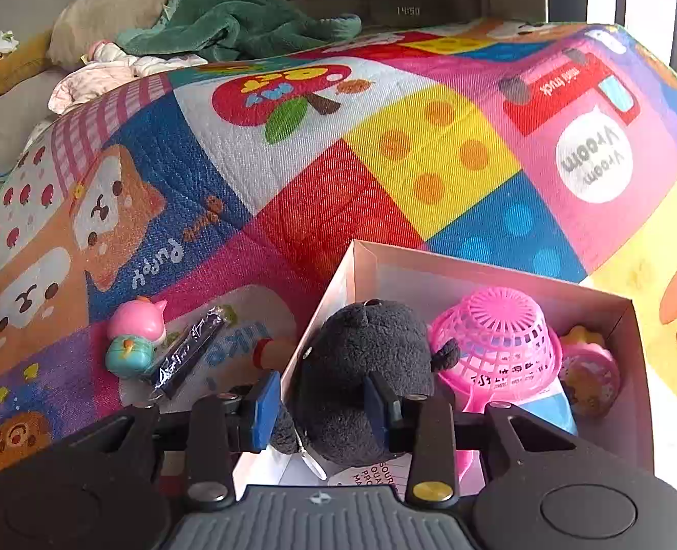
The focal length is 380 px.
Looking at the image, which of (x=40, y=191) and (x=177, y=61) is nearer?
(x=40, y=191)

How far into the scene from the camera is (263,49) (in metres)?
0.628

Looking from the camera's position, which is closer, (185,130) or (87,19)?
(185,130)

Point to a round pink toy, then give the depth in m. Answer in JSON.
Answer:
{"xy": [592, 379], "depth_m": 0.188}

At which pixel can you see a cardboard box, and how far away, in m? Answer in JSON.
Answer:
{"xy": [622, 333], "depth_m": 0.192}

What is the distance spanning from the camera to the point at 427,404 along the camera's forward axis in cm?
9.4

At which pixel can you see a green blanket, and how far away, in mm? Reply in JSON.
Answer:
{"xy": [238, 20], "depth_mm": 634}

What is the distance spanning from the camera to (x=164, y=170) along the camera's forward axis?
33.0 cm

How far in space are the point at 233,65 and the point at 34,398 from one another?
48.4cm

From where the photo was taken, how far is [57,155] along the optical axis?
38.7 cm

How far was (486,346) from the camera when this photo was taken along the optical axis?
186 millimetres

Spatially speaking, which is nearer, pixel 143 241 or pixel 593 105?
pixel 593 105

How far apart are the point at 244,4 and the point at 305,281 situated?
65.7 cm

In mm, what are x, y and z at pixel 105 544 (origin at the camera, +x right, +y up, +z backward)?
(-33, -38, -36)

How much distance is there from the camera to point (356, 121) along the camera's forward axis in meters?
0.275

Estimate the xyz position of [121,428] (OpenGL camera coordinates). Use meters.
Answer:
(-0.052, -0.037, -0.075)

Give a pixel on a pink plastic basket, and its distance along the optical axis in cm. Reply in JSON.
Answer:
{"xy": [500, 348], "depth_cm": 18.3}

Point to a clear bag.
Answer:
[190,353]

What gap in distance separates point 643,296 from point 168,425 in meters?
0.345

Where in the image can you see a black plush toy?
[366, 363]

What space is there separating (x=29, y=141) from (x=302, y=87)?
62.2 centimetres

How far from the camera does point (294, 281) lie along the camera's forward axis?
0.307 metres

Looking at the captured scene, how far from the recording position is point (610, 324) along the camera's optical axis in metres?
0.203
